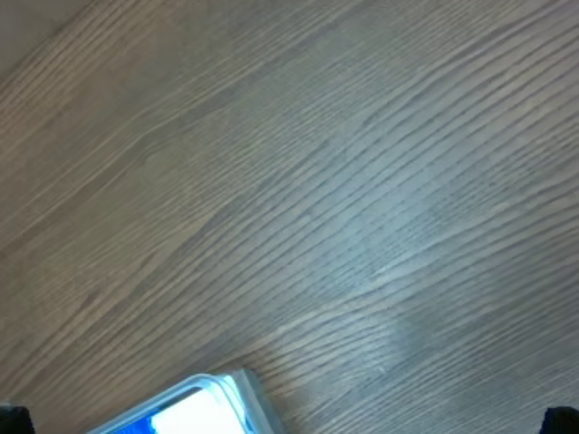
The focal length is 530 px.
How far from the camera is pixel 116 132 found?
1.694 ft

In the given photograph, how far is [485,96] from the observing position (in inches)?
16.87

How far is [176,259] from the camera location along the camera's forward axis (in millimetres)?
490

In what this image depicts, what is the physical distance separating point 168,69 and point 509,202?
0.33 metres

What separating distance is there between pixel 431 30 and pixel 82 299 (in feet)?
1.33

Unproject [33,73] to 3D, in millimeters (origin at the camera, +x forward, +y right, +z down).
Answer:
(548, -266, -148)

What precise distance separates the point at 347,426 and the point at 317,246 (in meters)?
0.15

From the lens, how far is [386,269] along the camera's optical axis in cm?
43.9

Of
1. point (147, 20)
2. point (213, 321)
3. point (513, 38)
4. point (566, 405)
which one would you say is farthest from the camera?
point (147, 20)

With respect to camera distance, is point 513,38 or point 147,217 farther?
point 147,217

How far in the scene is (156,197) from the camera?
50.0 cm

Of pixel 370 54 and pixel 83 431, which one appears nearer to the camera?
pixel 370 54

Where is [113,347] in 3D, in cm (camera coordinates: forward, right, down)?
(50.1, -17.1, 12.6)

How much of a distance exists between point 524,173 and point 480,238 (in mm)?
60

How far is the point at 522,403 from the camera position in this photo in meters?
0.40

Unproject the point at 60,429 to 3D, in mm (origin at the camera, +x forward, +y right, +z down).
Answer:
(509, -228, 213)

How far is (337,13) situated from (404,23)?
2.30 inches

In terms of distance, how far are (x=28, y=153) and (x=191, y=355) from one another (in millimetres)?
271

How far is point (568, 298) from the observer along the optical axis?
0.40m

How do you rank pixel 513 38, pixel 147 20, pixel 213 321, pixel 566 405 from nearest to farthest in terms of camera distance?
pixel 566 405 < pixel 513 38 < pixel 213 321 < pixel 147 20

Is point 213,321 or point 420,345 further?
point 213,321

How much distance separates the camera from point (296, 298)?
457 mm

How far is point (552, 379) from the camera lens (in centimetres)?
40.0
